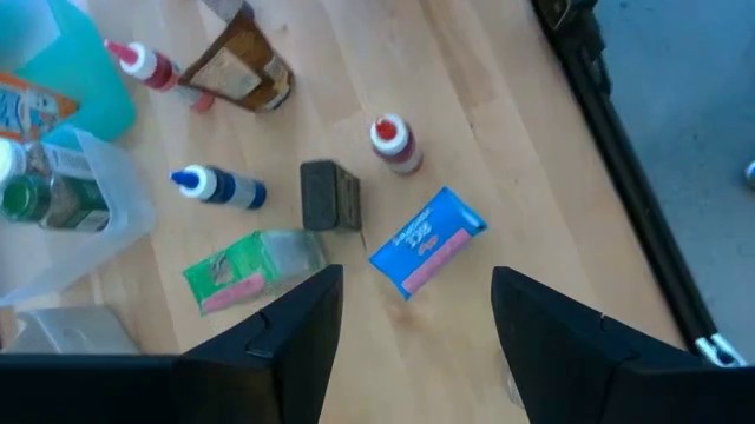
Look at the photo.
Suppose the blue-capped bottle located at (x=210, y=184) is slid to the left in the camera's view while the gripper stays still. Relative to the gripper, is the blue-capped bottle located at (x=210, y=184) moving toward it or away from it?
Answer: Away from it
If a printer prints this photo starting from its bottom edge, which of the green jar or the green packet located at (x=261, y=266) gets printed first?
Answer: The green packet
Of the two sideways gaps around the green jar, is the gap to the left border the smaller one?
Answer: Yes
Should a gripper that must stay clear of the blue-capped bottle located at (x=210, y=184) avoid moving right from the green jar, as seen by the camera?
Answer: Yes
